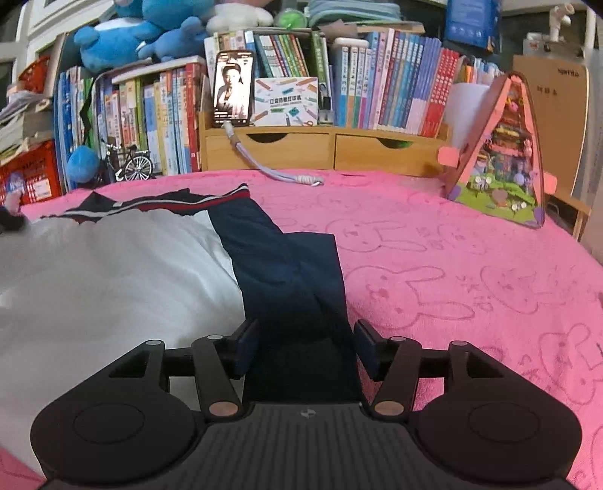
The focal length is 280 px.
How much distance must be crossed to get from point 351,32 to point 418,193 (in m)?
0.336

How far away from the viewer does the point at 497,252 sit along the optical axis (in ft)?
0.909

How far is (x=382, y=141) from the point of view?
0.485 m

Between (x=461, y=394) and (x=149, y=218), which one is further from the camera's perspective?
(x=149, y=218)

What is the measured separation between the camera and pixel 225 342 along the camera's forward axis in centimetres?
9.1

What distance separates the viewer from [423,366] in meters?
0.082

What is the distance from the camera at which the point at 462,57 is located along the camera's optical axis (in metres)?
0.405

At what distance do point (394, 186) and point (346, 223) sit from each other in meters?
0.170

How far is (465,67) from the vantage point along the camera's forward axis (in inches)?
15.88

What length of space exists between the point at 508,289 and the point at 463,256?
0.206 ft

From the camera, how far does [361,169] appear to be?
504 mm

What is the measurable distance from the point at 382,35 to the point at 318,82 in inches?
6.50

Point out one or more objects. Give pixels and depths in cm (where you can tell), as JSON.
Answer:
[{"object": "phone", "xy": [233, 88], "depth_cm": 45.5}, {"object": "garment", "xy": [112, 271]}, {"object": "navy sleeve", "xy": [286, 271]}, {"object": "triangular toy house", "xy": [505, 150], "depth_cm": 33.5}, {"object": "red crate", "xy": [29, 173]}]

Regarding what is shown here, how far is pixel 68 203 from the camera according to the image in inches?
15.38

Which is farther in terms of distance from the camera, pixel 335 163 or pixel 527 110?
pixel 335 163

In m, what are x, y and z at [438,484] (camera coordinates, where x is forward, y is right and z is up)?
(0.032, 0.022, -0.038)

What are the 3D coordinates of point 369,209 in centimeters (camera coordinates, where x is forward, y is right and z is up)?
(35.8, 7.9, 6.4)

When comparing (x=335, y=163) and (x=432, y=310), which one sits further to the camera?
(x=335, y=163)
